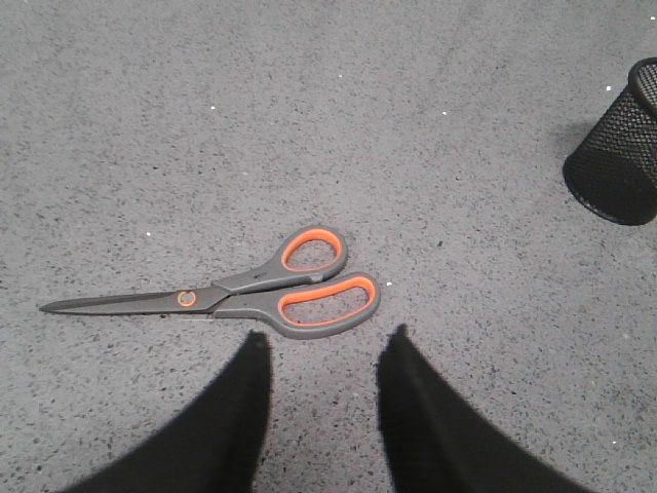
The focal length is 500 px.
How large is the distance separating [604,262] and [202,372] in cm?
29.6

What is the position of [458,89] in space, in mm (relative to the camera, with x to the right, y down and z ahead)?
(120, -126, 472)

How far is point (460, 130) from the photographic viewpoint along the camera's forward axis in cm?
43.9

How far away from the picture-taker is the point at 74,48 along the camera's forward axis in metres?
0.423

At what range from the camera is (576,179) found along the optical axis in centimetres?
41.2

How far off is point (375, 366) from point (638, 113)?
9.79 inches

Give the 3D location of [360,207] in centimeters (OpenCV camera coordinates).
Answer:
(2.3, -1.3, 37.3)

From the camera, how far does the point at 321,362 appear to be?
30.2 cm

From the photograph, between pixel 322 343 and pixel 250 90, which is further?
pixel 250 90

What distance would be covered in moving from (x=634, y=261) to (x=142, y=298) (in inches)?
13.79

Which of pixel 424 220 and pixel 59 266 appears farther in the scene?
pixel 424 220

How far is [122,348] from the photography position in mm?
288

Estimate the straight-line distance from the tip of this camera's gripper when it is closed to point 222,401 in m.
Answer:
0.038

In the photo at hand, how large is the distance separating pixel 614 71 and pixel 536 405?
38.7 centimetres

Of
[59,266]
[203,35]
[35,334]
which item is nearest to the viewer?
[35,334]

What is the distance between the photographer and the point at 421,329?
1.064 ft

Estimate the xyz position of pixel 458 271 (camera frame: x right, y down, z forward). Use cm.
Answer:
(9.0, 3.2, 35.4)

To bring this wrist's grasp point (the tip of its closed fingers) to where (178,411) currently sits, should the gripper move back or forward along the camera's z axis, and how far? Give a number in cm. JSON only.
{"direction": "forward", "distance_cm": 15.7}

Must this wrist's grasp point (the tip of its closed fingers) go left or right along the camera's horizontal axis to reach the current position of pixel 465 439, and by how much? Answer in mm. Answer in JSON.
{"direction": "right", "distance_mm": 20}

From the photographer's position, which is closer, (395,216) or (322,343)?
(322,343)

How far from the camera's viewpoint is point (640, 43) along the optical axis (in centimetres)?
57.0

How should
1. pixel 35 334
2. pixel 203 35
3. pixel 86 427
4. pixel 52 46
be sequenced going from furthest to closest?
pixel 203 35 > pixel 52 46 > pixel 35 334 > pixel 86 427

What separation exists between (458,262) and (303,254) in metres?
0.110

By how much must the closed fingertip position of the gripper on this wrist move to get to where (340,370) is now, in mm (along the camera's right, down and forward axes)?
(7, 53, 185)

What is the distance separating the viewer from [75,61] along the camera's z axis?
414mm

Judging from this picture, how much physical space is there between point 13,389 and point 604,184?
0.418 m

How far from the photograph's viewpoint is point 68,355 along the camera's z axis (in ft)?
0.921
